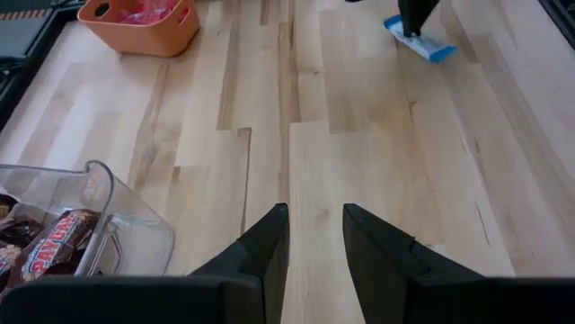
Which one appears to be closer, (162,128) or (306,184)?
(306,184)

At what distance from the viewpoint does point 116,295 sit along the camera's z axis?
35 millimetres

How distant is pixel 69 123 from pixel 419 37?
464 mm

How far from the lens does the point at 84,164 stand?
0.35 m

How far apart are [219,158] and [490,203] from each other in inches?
10.42

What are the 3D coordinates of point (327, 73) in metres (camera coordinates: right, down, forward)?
(0.046, -0.113, 0.359)

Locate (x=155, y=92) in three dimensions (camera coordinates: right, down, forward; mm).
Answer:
(-181, -98, 390)

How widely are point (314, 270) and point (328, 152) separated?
0.387 feet

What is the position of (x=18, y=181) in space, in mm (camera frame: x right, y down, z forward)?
(-260, 16, 275)

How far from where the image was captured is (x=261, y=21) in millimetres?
432

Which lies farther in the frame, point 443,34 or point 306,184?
point 443,34

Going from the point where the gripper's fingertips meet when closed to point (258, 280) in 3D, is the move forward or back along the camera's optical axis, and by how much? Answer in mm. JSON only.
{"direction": "back", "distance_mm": 54}

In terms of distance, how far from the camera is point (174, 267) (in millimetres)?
269

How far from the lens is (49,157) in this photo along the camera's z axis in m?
0.36

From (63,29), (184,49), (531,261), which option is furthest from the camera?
(63,29)

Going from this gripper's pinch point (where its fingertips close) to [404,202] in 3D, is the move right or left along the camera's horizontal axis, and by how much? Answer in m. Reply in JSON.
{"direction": "right", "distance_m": 0.094}

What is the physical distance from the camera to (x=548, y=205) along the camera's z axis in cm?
24.4

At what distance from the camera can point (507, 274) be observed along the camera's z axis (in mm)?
224

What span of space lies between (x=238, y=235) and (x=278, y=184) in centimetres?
6.2

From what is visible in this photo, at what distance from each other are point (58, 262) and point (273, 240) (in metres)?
0.27

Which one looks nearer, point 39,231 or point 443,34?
point 39,231

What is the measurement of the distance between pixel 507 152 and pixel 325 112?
18.1 centimetres

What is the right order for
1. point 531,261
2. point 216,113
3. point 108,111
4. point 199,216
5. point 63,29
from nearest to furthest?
point 531,261 < point 199,216 < point 216,113 < point 108,111 < point 63,29

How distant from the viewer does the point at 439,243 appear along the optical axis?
24.3cm

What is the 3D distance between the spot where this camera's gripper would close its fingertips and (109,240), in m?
0.15

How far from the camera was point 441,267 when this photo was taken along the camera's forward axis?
0.200 ft

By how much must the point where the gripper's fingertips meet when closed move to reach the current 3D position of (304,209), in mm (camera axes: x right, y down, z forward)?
(3, 23, 168)
